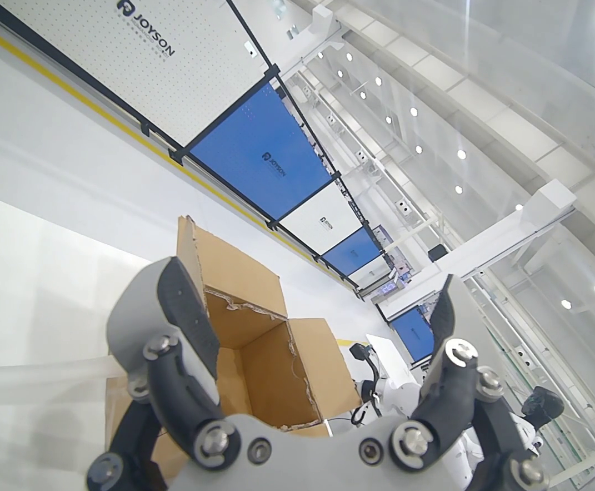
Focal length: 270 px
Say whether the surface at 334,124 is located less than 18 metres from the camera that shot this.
Yes.
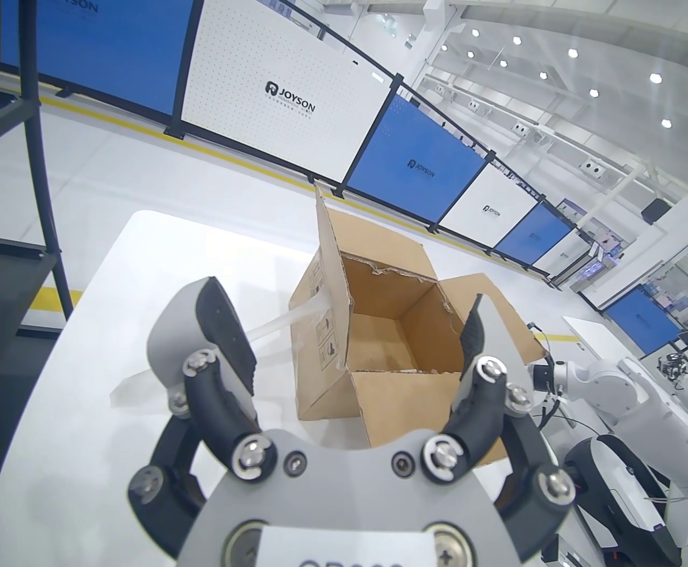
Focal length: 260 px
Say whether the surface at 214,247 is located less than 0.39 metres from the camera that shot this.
No.
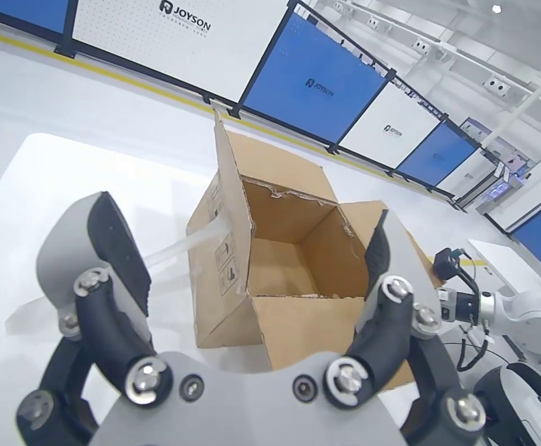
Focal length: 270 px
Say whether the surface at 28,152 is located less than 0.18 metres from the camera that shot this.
No.
